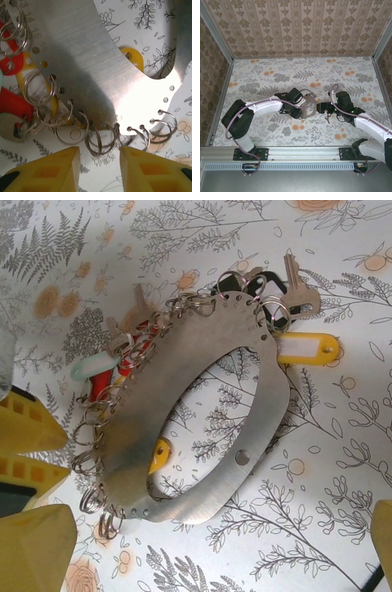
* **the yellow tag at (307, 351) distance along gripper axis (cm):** 11.4
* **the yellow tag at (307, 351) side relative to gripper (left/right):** right
